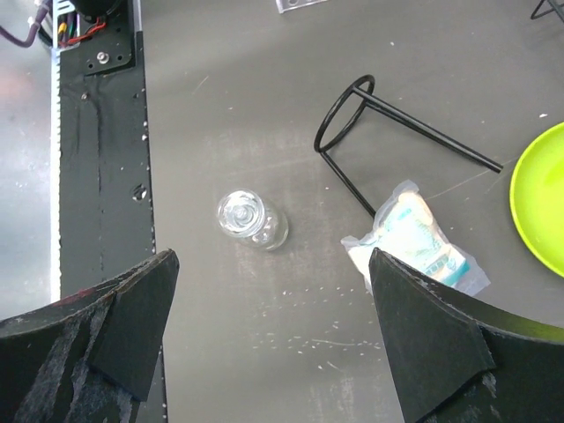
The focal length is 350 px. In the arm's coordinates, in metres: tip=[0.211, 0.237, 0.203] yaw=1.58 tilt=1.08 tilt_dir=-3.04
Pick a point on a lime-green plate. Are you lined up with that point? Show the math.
Lime-green plate: at (538, 181)
Where the gripper would land if it went straight down: (309, 274)
Error right in the picture ≈ 0.207 m
Error up in the picture ≈ 0.080 m
Picture right, in the arm's axes = (cos(yaw), sin(yaw)) = (cos(1.58), sin(1.58)) = (-0.009, 1.000)
Picture up, in the arm's axes = (-sin(yaw), cos(yaw)) = (-1.000, -0.009)
Move = error right × picture right + error up × picture up = 0.207 × (-0.009, 1.000) + 0.080 × (-1.000, -0.009) = (-0.082, 0.206) m
New position = tip + move = (0.211, 0.237) + (-0.082, 0.206) = (0.129, 0.443) m
Length of the move = √((-0.082)² + 0.206²) = 0.222 m
Lined up (within 0.02 m)? 0.222 ≥ 0.02, so no
